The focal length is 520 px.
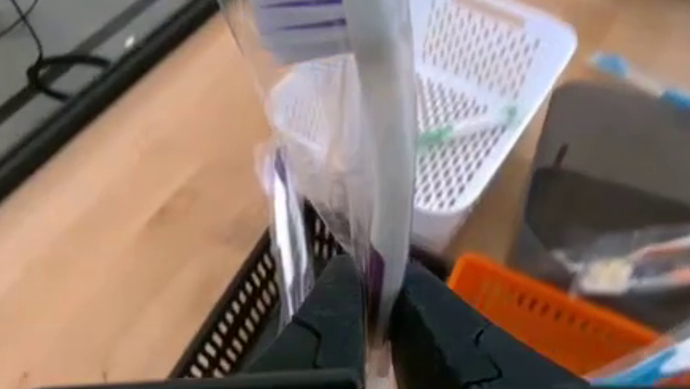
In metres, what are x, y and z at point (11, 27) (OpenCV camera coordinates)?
(-1.195, -0.597, 1.774)

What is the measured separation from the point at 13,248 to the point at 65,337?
8.7cm

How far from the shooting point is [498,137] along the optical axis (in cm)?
41.2

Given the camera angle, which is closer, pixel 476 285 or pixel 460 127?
pixel 476 285

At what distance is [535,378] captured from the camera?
0.199 feet

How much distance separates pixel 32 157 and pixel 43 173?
0.015 meters

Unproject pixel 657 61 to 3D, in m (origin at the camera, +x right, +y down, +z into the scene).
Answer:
(0.276, -0.118, 0.459)

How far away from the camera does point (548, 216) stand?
1.220 feet

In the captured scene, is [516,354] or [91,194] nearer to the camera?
[516,354]

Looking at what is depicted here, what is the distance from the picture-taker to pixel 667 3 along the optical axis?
50.2 cm

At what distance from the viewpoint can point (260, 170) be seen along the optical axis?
39.7 cm

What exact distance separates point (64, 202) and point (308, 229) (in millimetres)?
213

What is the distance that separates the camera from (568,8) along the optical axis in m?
0.501

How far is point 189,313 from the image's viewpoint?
335 mm

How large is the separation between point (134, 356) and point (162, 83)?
9.54 inches

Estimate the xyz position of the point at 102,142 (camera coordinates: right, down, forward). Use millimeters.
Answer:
(-201, -43, 415)

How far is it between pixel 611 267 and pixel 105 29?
74.45 inches

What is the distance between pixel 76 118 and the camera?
0.415 meters

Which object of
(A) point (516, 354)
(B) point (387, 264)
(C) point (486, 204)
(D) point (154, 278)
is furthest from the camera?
(C) point (486, 204)

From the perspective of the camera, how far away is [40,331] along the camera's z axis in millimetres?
329

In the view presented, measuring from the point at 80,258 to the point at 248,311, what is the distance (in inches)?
5.72

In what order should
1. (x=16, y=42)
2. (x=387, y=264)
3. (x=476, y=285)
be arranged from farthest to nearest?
(x=16, y=42), (x=476, y=285), (x=387, y=264)
